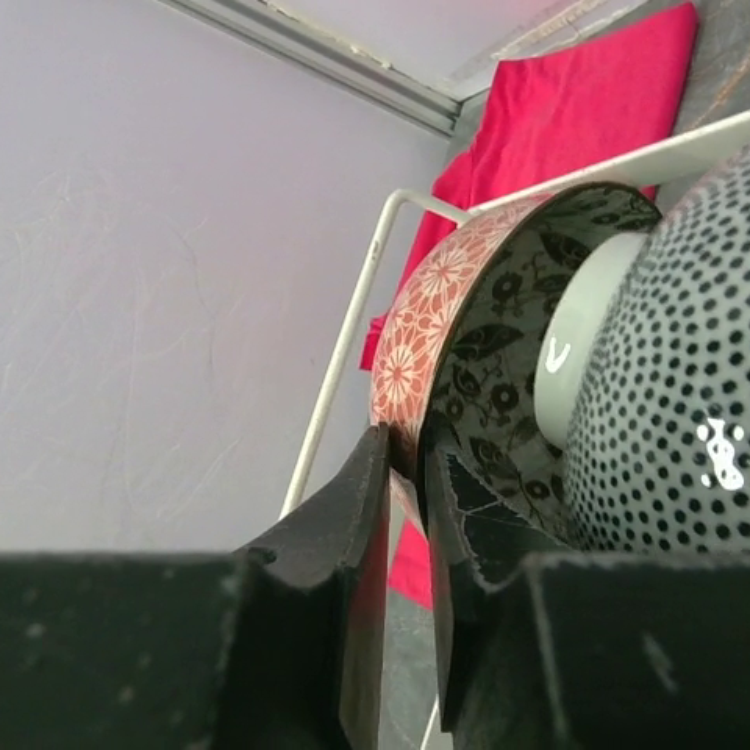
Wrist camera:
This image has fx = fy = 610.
Ignoring left-right and up-down, how far ahead of the fingers along the gripper's axis is the patterned bowl located at (428, 339)? -> 0.3 inches
